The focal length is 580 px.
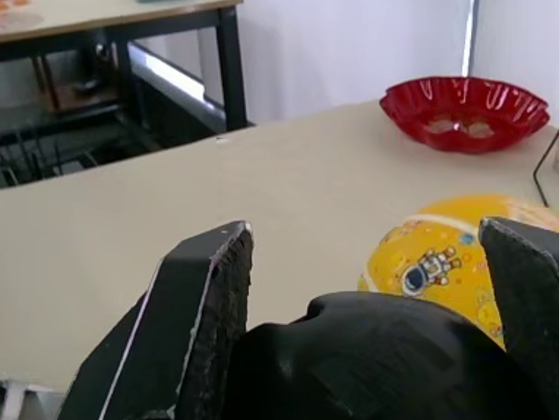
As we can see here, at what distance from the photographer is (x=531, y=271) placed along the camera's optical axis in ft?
0.25

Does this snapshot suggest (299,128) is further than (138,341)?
Yes

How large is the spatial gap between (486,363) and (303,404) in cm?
2.5

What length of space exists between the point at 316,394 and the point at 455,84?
0.95 metres

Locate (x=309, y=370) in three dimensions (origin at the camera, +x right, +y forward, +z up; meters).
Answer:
(0.004, 0.070, -0.020)

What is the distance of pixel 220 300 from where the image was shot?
77mm

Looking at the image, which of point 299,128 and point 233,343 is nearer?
point 233,343

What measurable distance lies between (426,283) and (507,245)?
23.6 centimetres

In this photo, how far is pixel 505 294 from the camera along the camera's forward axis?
0.09 meters

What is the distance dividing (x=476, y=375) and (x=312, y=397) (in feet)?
0.07

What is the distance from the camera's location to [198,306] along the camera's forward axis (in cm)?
6.8

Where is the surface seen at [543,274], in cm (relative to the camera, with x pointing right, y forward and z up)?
(3.4, 7.3, -0.8)

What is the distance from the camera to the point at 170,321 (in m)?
0.07

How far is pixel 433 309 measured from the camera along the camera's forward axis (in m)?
0.08

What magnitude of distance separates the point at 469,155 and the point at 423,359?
751 mm

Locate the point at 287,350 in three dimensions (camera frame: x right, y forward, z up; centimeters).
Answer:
(0.1, 7.5, -1.8)

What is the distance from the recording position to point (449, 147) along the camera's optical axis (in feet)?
2.56

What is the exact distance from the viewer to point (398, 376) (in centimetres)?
6.8

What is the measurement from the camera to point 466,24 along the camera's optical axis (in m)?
1.11

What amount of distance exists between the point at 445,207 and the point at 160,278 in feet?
1.00
